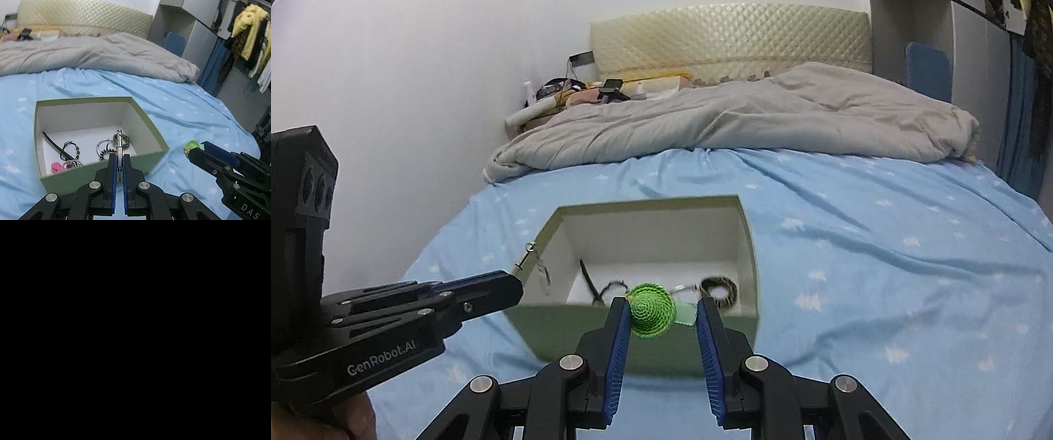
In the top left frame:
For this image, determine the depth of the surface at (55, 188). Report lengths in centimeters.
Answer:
17.0 centimeters
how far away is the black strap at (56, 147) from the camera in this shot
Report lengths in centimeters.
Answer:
28.3 centimeters
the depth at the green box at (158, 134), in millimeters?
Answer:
297 millimeters
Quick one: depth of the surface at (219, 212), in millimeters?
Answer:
267 millimeters
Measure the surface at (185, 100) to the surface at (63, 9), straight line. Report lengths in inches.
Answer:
62.8 inches
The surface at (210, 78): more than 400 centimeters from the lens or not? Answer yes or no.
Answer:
no
